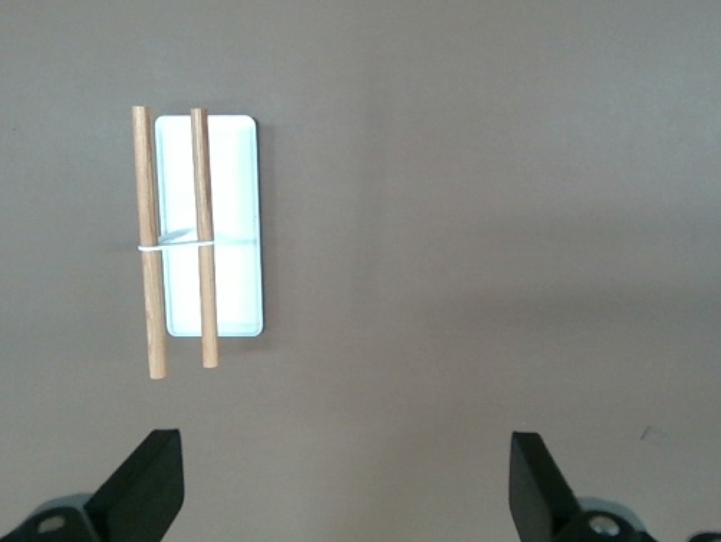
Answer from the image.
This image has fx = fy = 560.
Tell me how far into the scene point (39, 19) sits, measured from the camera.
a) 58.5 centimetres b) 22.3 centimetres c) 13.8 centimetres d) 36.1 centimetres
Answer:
a
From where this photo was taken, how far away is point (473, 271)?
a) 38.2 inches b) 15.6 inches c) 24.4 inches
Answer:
c
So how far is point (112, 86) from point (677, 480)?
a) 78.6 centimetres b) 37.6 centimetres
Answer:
a
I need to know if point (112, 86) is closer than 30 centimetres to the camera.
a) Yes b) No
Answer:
b
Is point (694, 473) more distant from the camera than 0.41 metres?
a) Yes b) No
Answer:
a
